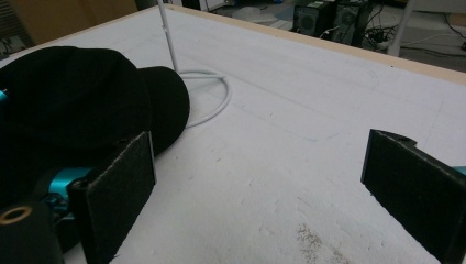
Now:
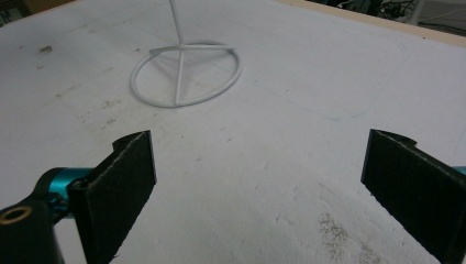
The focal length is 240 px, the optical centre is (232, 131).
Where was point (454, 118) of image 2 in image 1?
[415, 137]
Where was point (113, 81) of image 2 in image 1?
hidden
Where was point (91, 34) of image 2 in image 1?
hidden
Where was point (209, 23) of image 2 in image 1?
[202, 53]
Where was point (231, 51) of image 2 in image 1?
[221, 79]
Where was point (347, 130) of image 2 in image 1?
[323, 149]
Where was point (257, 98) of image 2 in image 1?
[244, 122]
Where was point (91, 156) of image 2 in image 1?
hidden
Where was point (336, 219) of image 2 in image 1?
[312, 228]
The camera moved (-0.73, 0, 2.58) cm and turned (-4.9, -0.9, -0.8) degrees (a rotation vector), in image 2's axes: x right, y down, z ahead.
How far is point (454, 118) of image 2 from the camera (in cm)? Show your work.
Match in image 1: (415, 137)
Lens distortion: small
Without the rotation = (415, 137) rotated by (4.9, 0.9, 0.8) degrees = (421, 119)
Shift in x = 421 - 454 = -33 px
Pixels from centre = 421 - 232 = 189 px
Depth = (focal length · move right - pixels from centre · move ahead) / shift = (240 · (-0.73) - 189 · 2.58) / (-33) = (-175.2 - 487.62) / (-33) = -662.82 / (-33) = 20.1 cm
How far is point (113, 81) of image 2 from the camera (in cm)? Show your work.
Match in image 1: hidden, so can't triangulate
Depth by eye ≈ 29.4 cm
